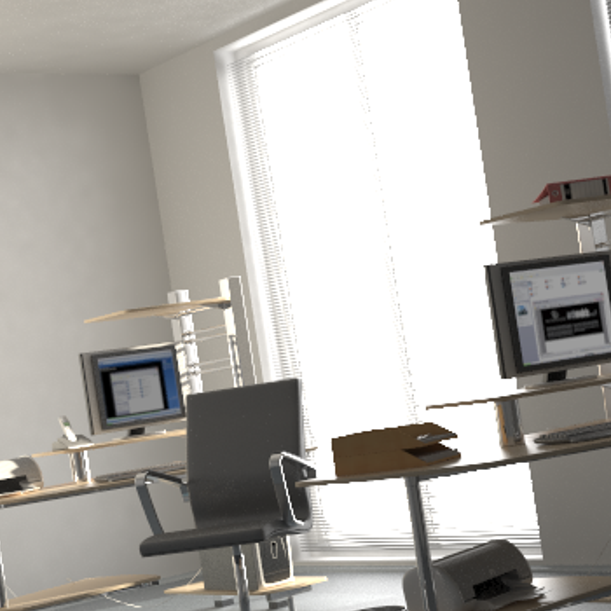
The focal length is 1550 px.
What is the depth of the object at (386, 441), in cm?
460.3
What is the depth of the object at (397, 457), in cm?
460.3
